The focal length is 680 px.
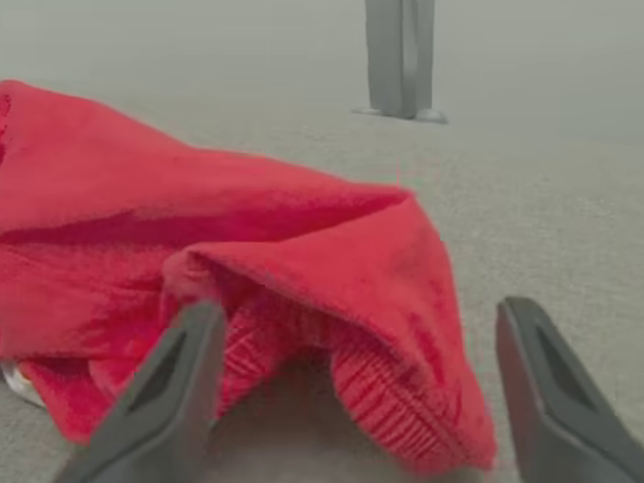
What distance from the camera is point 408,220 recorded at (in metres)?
0.183

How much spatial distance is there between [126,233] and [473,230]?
0.169 meters

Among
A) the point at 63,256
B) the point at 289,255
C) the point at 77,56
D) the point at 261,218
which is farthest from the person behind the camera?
the point at 77,56

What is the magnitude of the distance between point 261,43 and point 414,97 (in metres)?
0.184

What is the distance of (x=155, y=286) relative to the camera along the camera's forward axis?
0.222 meters

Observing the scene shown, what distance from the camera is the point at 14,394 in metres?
0.256

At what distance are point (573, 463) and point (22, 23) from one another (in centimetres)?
96.7

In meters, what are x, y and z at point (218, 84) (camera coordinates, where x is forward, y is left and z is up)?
(0.820, 0.125, 0.188)

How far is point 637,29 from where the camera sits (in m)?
0.612

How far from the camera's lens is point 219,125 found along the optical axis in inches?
17.65

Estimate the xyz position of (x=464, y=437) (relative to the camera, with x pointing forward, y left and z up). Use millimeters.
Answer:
(177, -38, -52)

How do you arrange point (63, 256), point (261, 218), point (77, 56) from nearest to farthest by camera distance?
point (261, 218)
point (63, 256)
point (77, 56)

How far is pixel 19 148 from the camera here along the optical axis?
28.0 cm

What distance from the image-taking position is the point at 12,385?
0.252 m

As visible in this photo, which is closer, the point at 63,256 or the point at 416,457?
the point at 416,457

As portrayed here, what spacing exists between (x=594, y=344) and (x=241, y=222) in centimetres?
14.6

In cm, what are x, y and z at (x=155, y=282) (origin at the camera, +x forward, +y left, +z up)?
(22.1, 5.4, -1.3)

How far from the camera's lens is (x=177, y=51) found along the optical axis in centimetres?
82.1

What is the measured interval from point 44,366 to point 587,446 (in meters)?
0.206

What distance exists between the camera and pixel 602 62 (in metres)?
0.640

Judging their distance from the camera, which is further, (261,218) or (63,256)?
(63,256)

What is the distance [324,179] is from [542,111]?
55.4 cm
